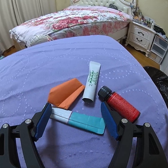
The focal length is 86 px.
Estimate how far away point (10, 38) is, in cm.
172.0
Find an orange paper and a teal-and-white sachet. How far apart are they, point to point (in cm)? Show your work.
Orange paper: pixel (66, 95), depth: about 13.0 cm
Teal-and-white sachet: pixel (78, 119), depth: about 10.6 cm
Gap across the image: about 3.4 cm
Depth gap = 13.0 - 10.6 = 2.4 cm
Straight-line distance = sqrt(gap across the image^2 + depth gap^2) = sqrt(3.4^2 + 2.4^2) = 4.2 cm
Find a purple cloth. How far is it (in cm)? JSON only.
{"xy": [32, 71], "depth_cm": 18.7}
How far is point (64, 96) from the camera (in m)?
0.13
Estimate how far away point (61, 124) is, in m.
0.11
